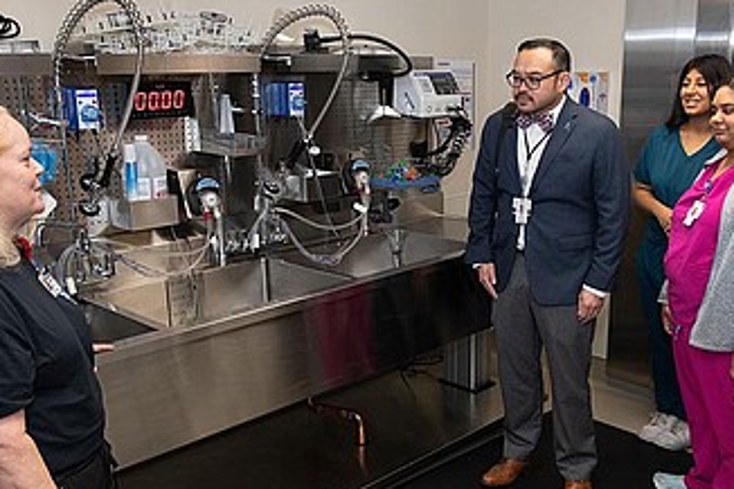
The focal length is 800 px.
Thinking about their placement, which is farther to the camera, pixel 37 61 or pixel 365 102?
pixel 365 102

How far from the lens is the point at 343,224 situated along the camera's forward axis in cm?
340

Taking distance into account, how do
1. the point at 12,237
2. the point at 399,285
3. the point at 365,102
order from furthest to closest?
the point at 365,102
the point at 399,285
the point at 12,237

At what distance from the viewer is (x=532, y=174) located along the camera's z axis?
8.97 feet

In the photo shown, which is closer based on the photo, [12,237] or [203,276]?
[12,237]

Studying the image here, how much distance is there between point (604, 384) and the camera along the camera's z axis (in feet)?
12.9

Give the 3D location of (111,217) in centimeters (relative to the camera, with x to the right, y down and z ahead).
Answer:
(-85, -9, 276)

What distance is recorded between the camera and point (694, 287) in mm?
2580

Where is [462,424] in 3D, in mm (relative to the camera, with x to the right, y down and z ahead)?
(421, 792, 3431)

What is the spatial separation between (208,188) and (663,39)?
2.16 m

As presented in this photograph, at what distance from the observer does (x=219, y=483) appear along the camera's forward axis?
9.95 ft

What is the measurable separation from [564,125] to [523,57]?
261 millimetres

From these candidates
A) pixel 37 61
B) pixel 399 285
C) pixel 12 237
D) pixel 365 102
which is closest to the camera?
pixel 12 237

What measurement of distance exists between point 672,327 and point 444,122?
4.35 ft

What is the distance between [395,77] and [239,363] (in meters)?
1.38

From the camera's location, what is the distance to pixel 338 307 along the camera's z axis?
8.79ft

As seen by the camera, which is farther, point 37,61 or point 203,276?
point 203,276

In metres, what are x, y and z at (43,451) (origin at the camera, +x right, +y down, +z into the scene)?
(-0.62, 0.40, 1.57)

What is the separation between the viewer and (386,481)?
300 cm

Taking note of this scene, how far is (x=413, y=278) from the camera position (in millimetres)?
2943

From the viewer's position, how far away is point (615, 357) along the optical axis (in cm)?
388

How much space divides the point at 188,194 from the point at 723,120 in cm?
183

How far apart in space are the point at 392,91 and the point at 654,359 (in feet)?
5.33
